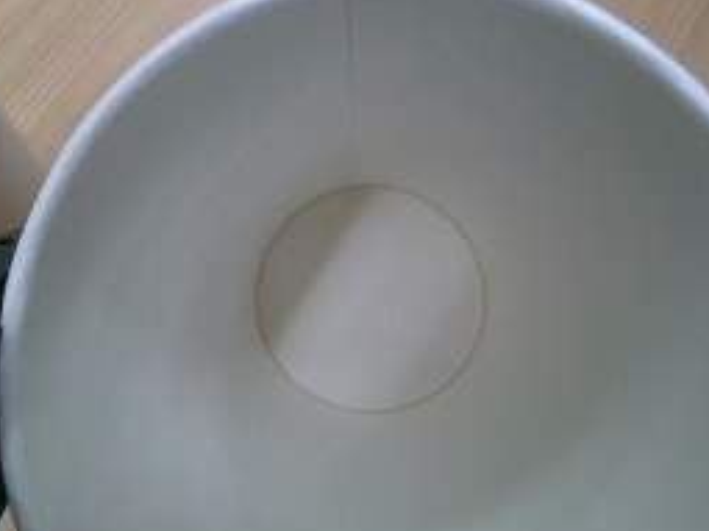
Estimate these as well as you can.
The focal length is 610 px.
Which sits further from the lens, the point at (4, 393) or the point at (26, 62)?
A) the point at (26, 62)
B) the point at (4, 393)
A
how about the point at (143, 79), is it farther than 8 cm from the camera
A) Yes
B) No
B
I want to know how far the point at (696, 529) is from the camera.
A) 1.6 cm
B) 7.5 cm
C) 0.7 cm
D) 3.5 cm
B
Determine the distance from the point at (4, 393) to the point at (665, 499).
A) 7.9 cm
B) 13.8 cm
A
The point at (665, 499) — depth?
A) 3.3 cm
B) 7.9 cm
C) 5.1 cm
B
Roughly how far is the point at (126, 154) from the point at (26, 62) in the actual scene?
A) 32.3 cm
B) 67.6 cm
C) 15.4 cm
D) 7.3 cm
C
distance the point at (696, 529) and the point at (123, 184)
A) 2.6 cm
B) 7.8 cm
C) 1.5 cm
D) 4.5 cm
B
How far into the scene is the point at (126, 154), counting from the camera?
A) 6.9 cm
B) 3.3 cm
A
